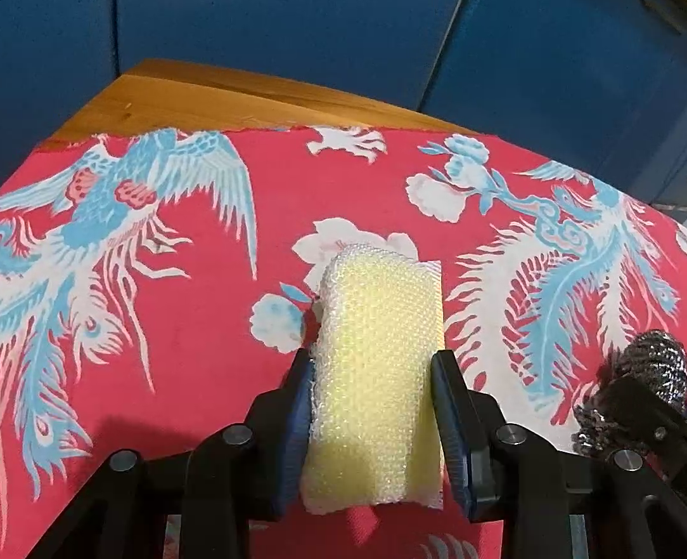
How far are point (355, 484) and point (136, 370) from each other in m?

roughly 0.089 meters

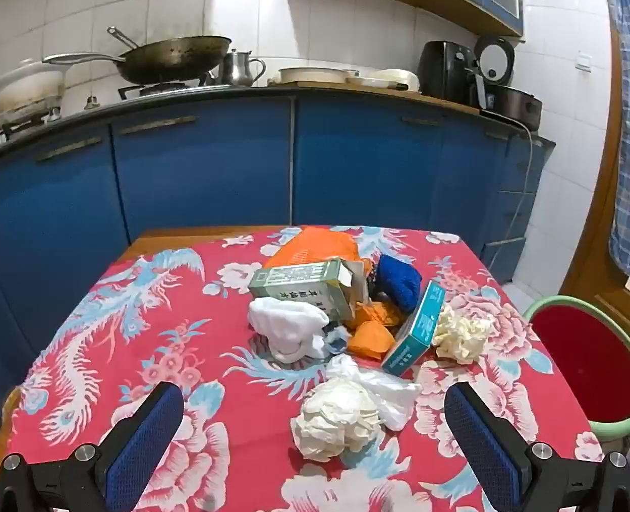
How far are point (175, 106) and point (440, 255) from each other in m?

roughly 0.555 meters

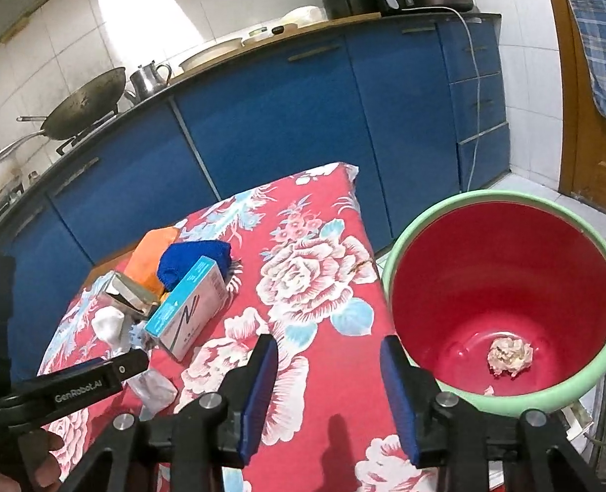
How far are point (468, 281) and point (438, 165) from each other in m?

roughly 0.770 meters

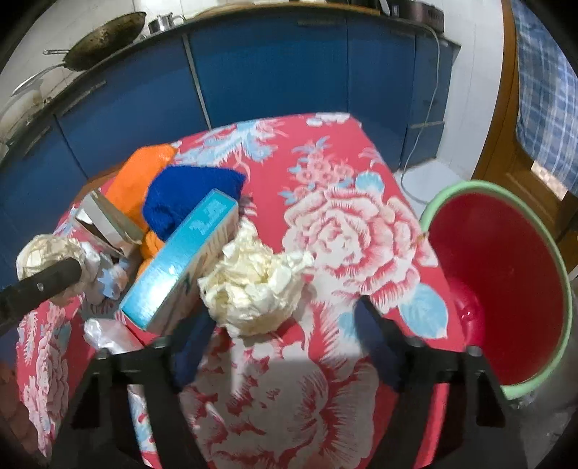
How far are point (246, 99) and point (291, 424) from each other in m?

roughly 0.644 meters

